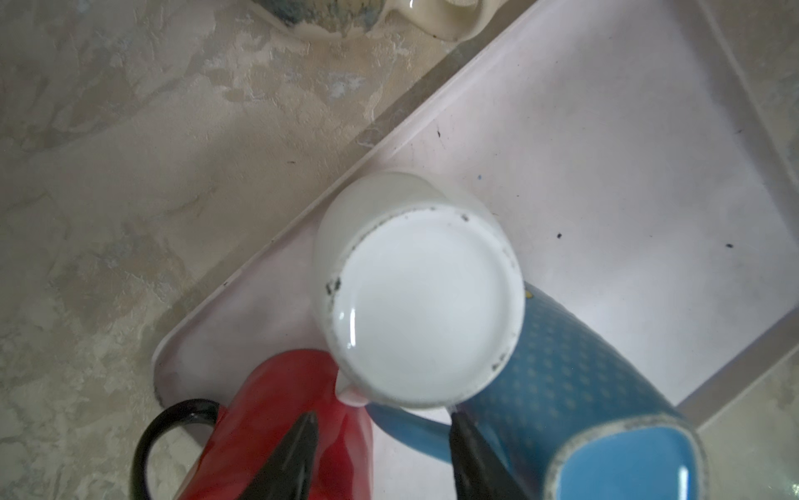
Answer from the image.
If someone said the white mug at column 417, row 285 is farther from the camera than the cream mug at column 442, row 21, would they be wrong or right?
Wrong.
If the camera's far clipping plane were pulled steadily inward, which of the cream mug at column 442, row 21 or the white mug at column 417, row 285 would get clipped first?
The cream mug.
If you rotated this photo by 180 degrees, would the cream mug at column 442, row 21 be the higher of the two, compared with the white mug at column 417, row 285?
No.
